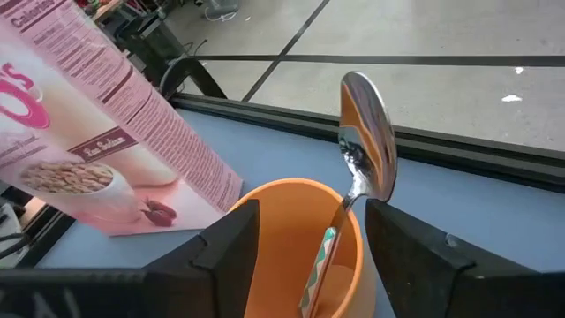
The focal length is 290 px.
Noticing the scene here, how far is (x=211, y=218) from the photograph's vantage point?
26.5 cm

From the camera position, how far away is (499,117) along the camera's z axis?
104.8cm

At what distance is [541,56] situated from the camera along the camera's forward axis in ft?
3.72

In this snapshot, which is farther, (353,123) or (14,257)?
(14,257)

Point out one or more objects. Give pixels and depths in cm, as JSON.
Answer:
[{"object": "orange cup", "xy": [291, 230], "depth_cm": 16.3}, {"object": "metal spoon", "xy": [366, 151], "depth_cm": 10.0}]

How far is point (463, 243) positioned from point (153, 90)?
200 mm

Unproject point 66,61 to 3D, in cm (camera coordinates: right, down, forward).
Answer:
(-11.6, -5.2, 15.0)

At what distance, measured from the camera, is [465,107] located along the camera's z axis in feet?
3.72

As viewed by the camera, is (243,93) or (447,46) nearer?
(447,46)

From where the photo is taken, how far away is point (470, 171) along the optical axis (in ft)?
0.67

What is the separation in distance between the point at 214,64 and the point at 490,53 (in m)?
2.01

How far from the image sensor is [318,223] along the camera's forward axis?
0.15m

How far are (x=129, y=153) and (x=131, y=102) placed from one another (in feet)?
0.13

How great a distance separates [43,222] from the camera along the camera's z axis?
0.40 meters

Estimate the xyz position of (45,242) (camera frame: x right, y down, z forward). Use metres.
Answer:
(-0.316, 0.110, 0.372)

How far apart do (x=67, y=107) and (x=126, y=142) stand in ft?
0.12

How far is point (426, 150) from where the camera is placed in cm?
21.5

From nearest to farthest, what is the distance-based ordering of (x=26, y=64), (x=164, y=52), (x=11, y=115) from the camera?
(x=26, y=64), (x=11, y=115), (x=164, y=52)
